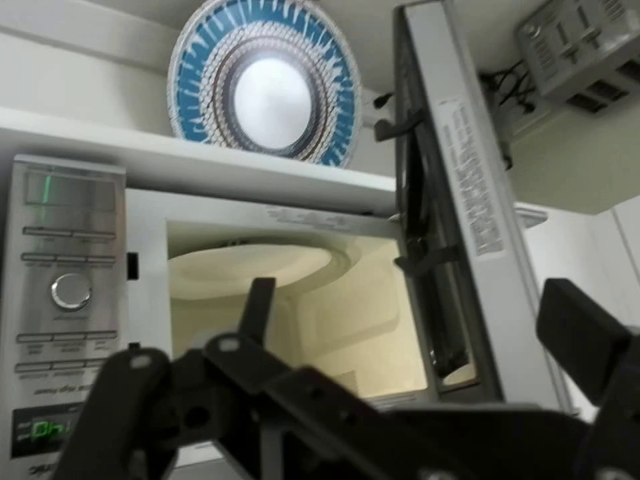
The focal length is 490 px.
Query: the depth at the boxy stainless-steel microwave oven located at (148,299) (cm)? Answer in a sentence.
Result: The estimated depth of the boxy stainless-steel microwave oven located at (148,299) from the camera is 43.8 centimeters.
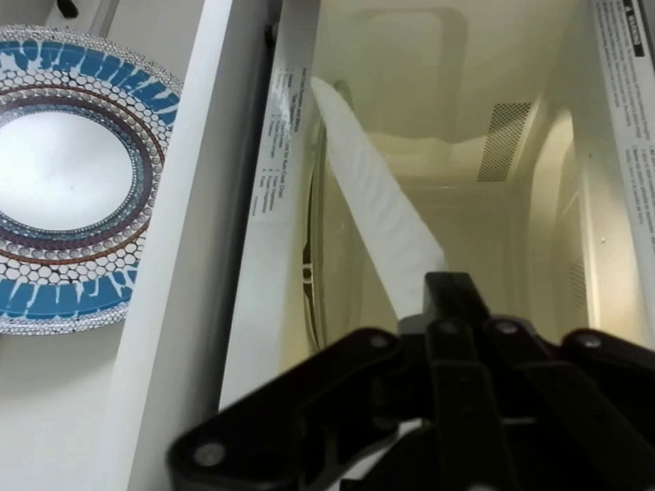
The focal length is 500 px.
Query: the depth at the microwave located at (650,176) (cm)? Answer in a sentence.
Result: The estimated depth of the microwave located at (650,176) from the camera is 28.1 centimeters.
